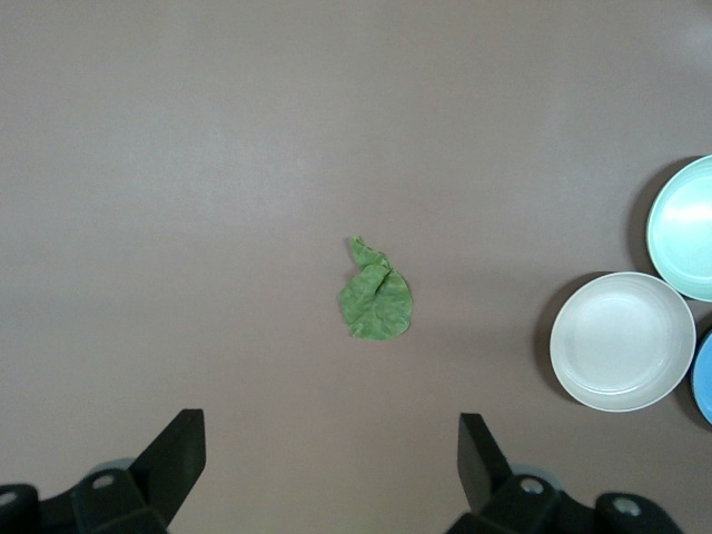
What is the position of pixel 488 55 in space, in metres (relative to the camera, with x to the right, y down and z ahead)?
(0.172, -0.287, 0.567)

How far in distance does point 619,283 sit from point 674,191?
14.0cm

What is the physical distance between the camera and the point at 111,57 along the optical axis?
1.897ft

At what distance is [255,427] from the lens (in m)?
0.641

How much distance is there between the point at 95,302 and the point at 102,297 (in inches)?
0.54

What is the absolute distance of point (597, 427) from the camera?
2.057ft

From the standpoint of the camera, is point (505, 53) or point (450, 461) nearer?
point (505, 53)

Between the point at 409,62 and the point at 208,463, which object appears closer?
the point at 409,62

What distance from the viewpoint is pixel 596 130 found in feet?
1.889

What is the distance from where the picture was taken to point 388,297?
1.978 ft

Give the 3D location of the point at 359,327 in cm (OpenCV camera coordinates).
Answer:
(0.1, 7.9, 61.4)

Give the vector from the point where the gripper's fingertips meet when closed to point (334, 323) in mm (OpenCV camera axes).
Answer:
(-26, 11, 453)

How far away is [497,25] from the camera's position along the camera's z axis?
0.563 meters

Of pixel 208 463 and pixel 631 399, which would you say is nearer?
pixel 631 399

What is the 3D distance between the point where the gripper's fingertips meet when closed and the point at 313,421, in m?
0.502

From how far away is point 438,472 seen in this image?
0.641m

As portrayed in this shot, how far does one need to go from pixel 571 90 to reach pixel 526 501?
0.607m

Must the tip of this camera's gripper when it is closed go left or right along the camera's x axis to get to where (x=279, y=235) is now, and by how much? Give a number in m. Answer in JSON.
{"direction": "left", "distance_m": 0.101}

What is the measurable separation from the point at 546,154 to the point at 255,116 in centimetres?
39.9

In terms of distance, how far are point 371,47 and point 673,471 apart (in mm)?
746

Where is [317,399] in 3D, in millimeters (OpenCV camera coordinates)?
(-61, 188, 633)

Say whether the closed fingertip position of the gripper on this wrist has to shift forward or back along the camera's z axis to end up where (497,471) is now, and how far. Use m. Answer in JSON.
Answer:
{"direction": "back", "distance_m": 0.050}

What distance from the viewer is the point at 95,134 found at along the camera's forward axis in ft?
1.941

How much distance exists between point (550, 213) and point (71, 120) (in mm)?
672

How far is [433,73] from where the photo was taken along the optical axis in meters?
0.572
